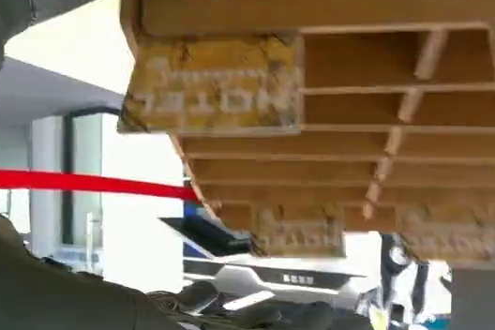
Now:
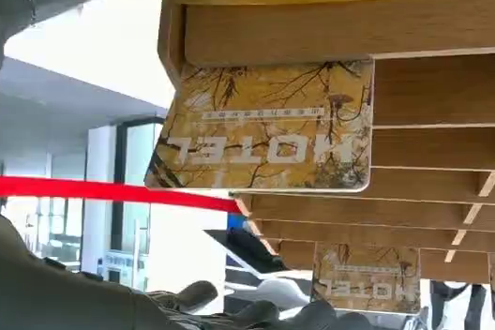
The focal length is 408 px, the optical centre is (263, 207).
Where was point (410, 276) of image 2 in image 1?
[334, 227]
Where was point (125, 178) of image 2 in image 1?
[74, 167]
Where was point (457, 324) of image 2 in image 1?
[404, 298]
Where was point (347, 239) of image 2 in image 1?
[280, 199]
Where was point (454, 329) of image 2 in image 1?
[401, 302]
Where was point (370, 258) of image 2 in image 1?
[301, 215]
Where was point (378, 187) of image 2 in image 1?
[300, 149]
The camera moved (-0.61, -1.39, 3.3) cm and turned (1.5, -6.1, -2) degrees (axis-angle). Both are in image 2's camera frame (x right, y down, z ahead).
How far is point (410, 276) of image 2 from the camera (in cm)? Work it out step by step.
Same point in image 1: (334, 227)
Lens distortion: small
With the camera's turn undone = (334, 227) rotated by (-1.5, 6.1, 2) degrees = (379, 242)
Parallax in y = 242 − 276 = -34 px
Pixels from centre = 242 − 207 = 35 px
Depth = (focal length × move down − pixels from centre × move ahead) ÷ parallax = (408 × (-1.39) − 35 × 3.3) ÷ (-34) = (-567.12 − 115.5) ÷ (-34) = -682.62 ÷ (-34) = 20.1 cm
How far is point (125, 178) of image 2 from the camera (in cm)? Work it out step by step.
Same point in image 1: (74, 167)
Lens distortion: small
With the camera's turn undone = (74, 167) rotated by (-1.5, 6.1, 2) degrees = (126, 174)
Parallax in y = 174 − 178 = -4 px, too small to triangulate
Depth ≈ 368.1 cm
